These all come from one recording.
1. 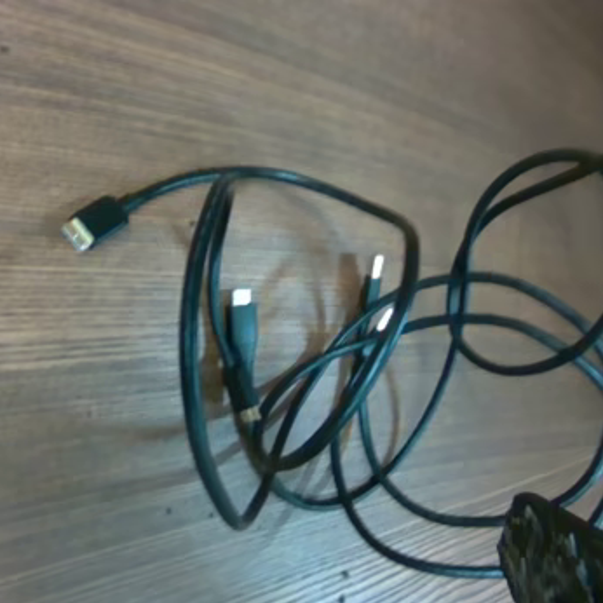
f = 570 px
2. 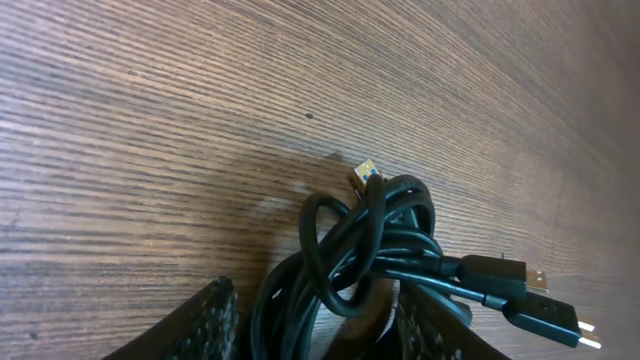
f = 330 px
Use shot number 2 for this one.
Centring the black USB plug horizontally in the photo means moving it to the left.
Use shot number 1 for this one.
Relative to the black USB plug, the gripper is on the right.
